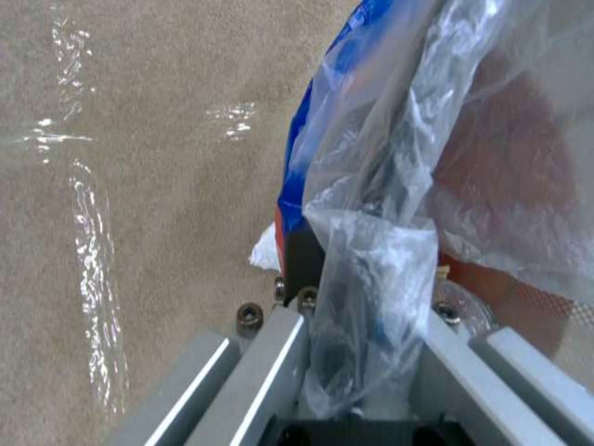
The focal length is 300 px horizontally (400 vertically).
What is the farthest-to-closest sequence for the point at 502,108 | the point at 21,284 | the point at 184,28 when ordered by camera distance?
the point at 184,28
the point at 21,284
the point at 502,108

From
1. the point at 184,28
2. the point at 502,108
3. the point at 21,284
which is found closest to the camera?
the point at 502,108

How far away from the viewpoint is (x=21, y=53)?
399 millimetres

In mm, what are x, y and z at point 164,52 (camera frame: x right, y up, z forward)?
(-198, 191, 453)

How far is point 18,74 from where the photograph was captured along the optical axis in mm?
396

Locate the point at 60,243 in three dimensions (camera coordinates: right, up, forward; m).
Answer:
(-0.310, -0.020, 0.394)

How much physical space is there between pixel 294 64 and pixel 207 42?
0.142m

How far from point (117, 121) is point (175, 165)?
0.089 m

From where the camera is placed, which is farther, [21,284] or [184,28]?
[184,28]

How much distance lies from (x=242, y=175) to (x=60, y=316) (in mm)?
276

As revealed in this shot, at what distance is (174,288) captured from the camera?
1.403 feet

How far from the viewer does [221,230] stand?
45.4cm

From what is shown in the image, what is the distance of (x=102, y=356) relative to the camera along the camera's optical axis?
39.4cm

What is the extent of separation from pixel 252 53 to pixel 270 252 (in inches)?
9.73

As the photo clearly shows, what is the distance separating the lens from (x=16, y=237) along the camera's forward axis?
381mm

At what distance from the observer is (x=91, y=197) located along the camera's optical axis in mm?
409

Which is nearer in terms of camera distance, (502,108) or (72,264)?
(502,108)

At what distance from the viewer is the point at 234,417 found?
6.6cm

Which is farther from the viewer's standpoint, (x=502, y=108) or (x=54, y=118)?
(x=54, y=118)

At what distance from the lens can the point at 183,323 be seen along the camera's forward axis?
0.428 m

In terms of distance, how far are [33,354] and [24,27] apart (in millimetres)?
322

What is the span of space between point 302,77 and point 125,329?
1.296 ft

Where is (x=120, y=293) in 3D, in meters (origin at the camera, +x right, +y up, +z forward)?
(-0.237, -0.072, 0.408)
